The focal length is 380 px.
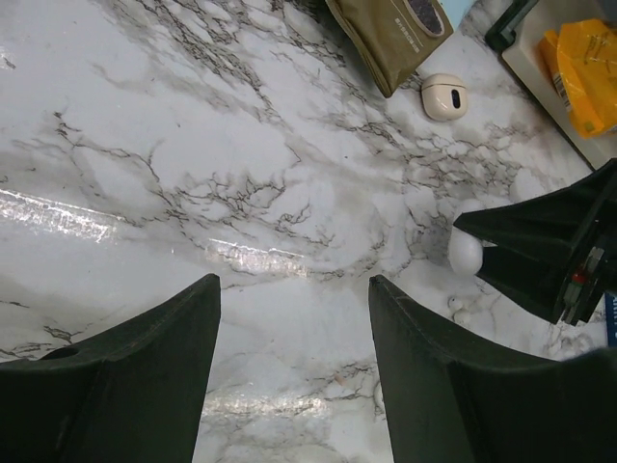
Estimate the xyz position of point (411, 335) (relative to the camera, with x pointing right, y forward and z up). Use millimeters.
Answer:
(24, 89, -23)

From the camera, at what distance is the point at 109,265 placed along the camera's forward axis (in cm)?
21.9

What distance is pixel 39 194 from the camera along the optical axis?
0.205 meters

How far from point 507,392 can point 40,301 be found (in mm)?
229

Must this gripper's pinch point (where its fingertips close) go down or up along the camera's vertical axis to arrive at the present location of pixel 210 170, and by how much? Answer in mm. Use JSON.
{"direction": "up", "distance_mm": 64}

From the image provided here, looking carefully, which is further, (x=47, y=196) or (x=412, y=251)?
(x=412, y=251)

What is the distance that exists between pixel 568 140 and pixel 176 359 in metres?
0.609

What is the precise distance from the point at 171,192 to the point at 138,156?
29mm

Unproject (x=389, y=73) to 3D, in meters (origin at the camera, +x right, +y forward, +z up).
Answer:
(0.066, 0.315, 0.136)

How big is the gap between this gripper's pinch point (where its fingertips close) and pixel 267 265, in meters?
0.124

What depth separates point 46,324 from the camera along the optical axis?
0.658 feet

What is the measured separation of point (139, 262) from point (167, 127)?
0.089 m

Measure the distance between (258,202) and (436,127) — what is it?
0.216m

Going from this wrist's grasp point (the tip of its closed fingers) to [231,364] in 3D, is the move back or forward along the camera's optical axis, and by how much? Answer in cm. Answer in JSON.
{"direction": "forward", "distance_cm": 10.1}

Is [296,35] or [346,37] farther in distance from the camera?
[346,37]

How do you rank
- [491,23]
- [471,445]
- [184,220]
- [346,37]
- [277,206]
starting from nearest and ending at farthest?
[471,445] < [184,220] < [277,206] < [346,37] < [491,23]

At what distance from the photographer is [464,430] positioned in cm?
6.1

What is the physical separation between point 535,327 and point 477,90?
28.2cm

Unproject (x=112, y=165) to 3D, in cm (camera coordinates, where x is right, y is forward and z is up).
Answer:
(-12.0, 22.6, 4.2)

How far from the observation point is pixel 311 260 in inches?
11.41

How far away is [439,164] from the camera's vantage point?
0.379m

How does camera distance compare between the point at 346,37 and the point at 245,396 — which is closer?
the point at 245,396

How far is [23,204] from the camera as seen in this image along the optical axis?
20.1 centimetres

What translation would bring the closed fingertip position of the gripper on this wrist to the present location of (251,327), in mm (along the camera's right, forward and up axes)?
(-35, 110, -44)

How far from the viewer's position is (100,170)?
0.729 feet

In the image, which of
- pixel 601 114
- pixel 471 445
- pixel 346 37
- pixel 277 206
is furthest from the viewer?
pixel 601 114

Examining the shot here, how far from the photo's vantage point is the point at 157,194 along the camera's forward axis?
0.237 metres
